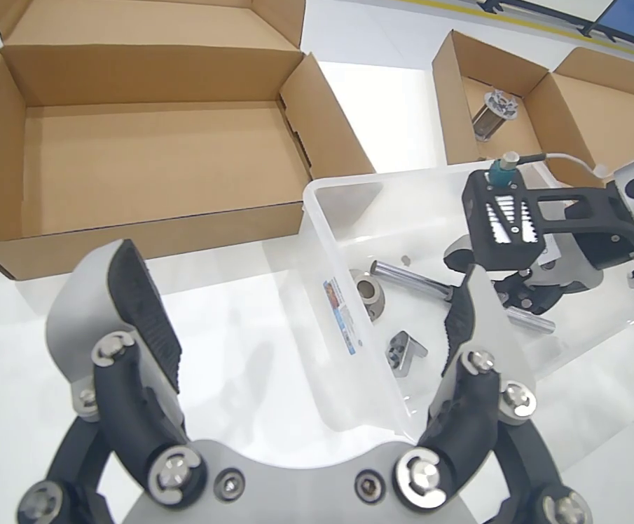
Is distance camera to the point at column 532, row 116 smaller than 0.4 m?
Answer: nope
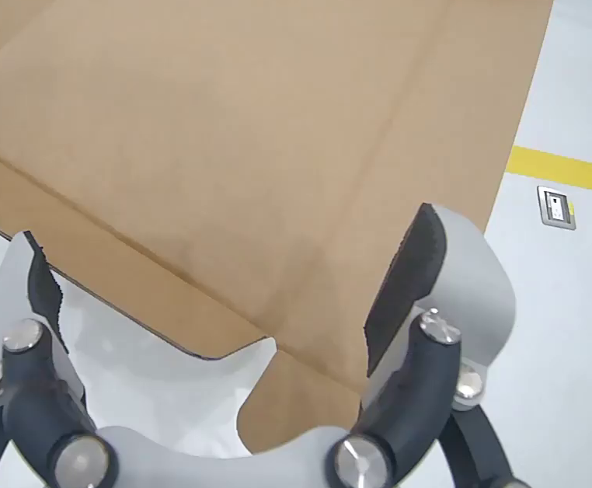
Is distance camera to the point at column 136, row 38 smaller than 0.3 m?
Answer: yep
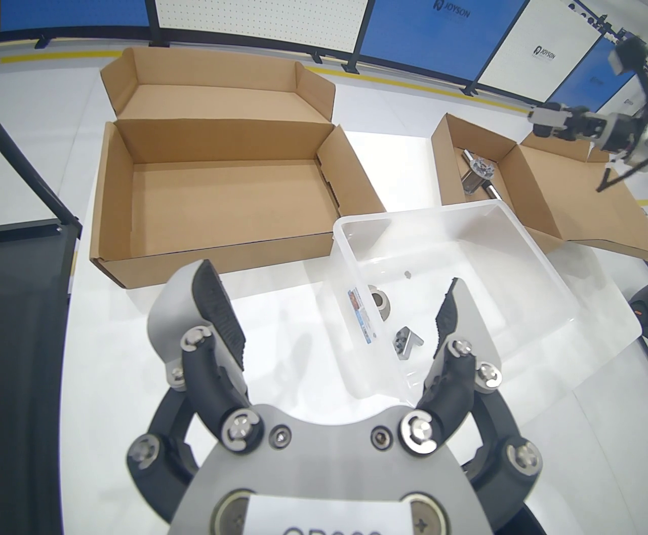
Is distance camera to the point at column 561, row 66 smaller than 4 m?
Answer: yep
